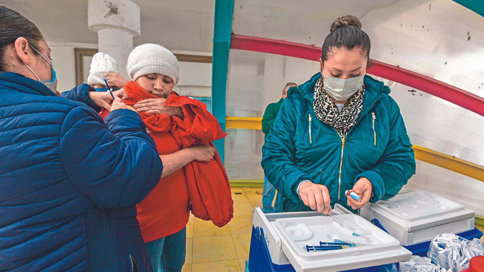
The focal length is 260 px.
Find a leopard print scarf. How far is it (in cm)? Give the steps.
Pixel: (332, 111)
Edges: (314, 96), (357, 119)
Apparent size = √((357 - 314)² + (119 - 96)²) = 49 px
Actual size ≈ 16.2 cm
Distance from the camera = focal length · actual size / apparent size = 260 · 16.2 / 49 = 86.0 cm
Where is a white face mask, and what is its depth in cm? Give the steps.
Pixel: (342, 87)
Edges: (324, 89), (362, 84)
Apparent size = √((362 - 324)² + (89 - 84)²) = 38 px
Actual size ≈ 12.8 cm
Distance from the camera = focal length · actual size / apparent size = 260 · 12.8 / 38 = 87.6 cm
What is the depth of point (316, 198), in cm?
74.1
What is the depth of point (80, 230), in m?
0.576
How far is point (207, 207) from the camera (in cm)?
93.0
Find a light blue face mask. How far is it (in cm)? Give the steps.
Pixel: (46, 82)
Edges: (31, 46), (55, 91)
Apparent size = √((55 - 31)² + (91 - 46)²) = 51 px
Actual size ≈ 13.0 cm
Distance from the camera = focal length · actual size / apparent size = 260 · 13.0 / 51 = 66.3 cm
